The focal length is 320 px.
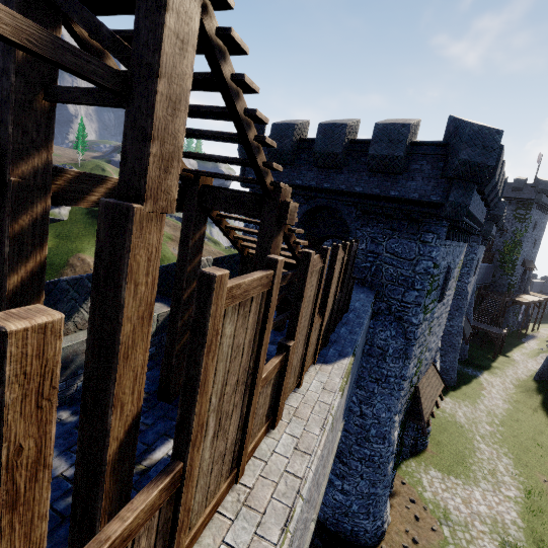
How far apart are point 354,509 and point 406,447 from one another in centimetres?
763

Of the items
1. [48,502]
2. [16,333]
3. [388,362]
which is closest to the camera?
[16,333]

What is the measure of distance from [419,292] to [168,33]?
41.9 feet

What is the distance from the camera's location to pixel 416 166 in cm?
1205

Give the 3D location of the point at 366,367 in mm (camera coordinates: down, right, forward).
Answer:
(3836, 3839, 13704)

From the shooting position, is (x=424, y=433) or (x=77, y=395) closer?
(x=77, y=395)

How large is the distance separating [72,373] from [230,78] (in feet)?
16.3

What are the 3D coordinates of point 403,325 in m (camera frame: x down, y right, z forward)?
(2.05, 5.23, 13.21)

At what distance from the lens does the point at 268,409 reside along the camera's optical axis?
388 centimetres

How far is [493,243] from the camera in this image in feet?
167

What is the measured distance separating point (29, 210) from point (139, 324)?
1548 mm

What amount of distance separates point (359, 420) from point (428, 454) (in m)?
10.6

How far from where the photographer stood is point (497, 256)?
50.4 m

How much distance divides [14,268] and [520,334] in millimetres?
60292

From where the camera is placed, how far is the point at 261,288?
8.55ft

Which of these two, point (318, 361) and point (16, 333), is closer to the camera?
point (16, 333)

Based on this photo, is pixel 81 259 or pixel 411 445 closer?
pixel 411 445

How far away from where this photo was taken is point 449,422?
24502mm

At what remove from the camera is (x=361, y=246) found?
552 inches

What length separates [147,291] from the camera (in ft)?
8.04

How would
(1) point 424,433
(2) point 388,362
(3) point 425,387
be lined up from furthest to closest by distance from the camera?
(3) point 425,387
(1) point 424,433
(2) point 388,362

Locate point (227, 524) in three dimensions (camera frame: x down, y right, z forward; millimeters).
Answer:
(2085, -389, 2813)

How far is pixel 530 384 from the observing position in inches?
1268
